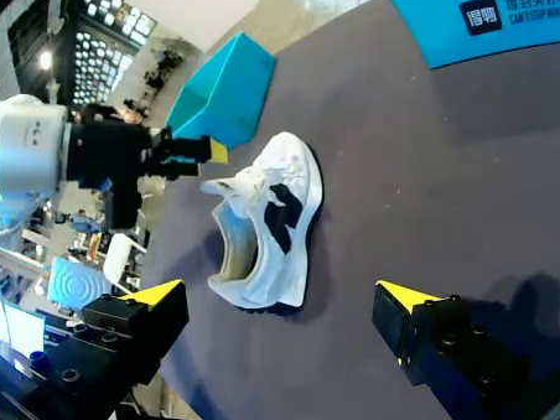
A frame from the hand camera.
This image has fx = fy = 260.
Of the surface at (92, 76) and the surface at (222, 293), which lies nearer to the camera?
surface at (222, 293)

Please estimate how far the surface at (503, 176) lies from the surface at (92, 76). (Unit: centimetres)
875.9

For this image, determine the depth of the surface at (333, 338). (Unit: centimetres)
29.3

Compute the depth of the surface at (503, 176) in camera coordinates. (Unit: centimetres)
20.3

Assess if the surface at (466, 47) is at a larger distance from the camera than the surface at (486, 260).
yes

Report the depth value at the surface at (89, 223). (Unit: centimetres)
281.1

